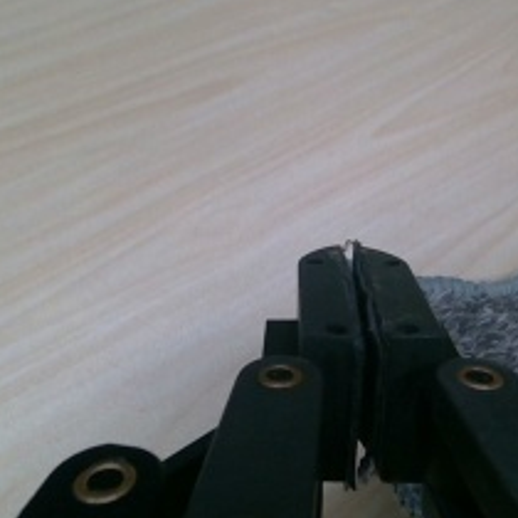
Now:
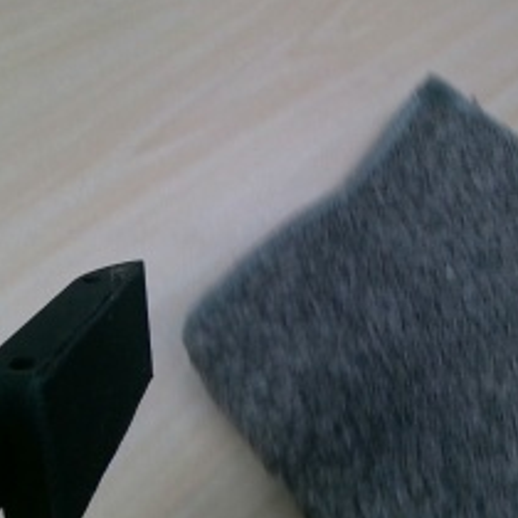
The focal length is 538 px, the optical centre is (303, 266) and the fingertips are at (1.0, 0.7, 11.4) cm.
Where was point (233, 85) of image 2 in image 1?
[455, 89]
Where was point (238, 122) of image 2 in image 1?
[463, 120]
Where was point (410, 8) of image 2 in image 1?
out of view
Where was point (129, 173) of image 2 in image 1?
[370, 151]
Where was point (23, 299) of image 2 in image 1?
[283, 247]
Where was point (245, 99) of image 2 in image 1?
[467, 102]
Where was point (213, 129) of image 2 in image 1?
[441, 123]
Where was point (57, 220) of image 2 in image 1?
[309, 184]
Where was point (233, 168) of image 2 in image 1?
[462, 158]
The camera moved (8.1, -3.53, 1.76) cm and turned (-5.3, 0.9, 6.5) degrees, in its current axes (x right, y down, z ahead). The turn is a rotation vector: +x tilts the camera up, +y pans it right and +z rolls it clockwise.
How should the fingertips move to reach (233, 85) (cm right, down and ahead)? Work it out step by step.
Match in image 1: (455, 89)
Lens distortion: small
Without the rotation = (455, 89) rotated by (5.3, -0.9, -6.5) degrees = (427, 16)
Parallax in x = 427 − 233 = 194 px
Pixels from centre = 427 − 303 = 124 px
Depth = (focal length × move right − pixels from centre × move ahead) / parallax = (538 × 8.1 − 124 × 1.76) / 194 = (4357.8 − 218.24) / 194 = 4139.56 / 194 = 21.3 cm
Right of the camera = (x − centre x) × depth / focal length = (233 − 303) × 21.3 / 538 = -2.8 cm
Down from the camera = (y − centre y) × depth / focal length = (85 − 266) × 21.3 / 538 = -7.2 cm
From the fingertips = (right, down, depth) − fingertips = (-2.8, -7.2, 21.3) − (1.0, 0.7, 11.4) = (-3.8, -7.9, 9.9) cm
If I closed now, would that point be between the fingertips? no
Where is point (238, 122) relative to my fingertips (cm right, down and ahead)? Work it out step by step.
Match in image 1: (463, 120)
Lens distortion: small
Without the rotation = (463, 120) rotated by (5.3, -0.9, -6.5) degrees = (438, 48)
Parallax in x = 438 − 238 = 200 px
Pixels from centre = 438 − 303 = 135 px
Depth = (focal length × move right − pixels from centre × move ahead) / parallax = (538 × 8.1 − 135 × 1.76) / 200 = (4357.8 − 237.6) / 200 = 4120.2 / 200 = 20.6 cm
Right of the camera = (x − centre x) × depth / focal length = (238 − 303) × 20.6 / 538 = -2.5 cm
Down from the camera = (y − centre y) × depth / focal length = (122 − 266) × 20.6 / 538 = -5.5 cm
From the fingertips = (right, down, depth) − fingertips = (-2.5, -5.5, 20.6) − (1.0, 0.7, 11.4) = (-3.5, -6.2, 9.2) cm
If I closed now, would that point be between the fingertips? no
